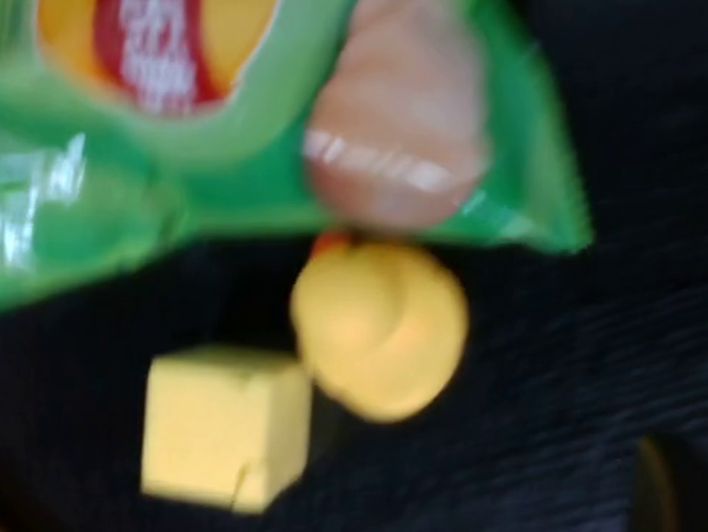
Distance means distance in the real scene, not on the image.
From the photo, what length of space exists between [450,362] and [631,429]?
2.14 inches

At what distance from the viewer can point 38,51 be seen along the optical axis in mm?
213

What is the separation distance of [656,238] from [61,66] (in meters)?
0.160

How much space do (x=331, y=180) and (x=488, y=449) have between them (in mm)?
102

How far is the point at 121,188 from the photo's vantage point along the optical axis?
23.7cm

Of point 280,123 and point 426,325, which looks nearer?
point 280,123

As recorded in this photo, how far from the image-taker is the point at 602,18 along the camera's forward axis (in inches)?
9.74

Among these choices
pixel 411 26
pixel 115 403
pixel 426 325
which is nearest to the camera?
pixel 411 26

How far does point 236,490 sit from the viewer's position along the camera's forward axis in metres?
0.238

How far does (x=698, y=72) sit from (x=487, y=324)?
0.298 ft

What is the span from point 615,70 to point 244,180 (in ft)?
0.360

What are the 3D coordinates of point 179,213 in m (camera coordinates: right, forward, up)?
(-0.048, 0.244, 0.014)

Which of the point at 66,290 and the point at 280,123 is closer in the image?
the point at 280,123

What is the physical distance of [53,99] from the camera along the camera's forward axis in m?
0.218

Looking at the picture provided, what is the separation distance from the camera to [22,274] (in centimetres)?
25.4

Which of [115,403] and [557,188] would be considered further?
[115,403]

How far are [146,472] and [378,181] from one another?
11.0 cm

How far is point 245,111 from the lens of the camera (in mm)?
203

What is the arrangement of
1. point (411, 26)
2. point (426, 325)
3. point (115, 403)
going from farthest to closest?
point (115, 403)
point (426, 325)
point (411, 26)

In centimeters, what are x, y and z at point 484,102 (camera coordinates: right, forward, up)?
(2.9, 19.5, 3.6)

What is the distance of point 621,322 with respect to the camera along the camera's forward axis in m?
0.246

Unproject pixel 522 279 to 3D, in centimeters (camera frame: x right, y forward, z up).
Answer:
(4.8, 25.3, -0.4)

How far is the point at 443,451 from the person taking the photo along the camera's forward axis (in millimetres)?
260
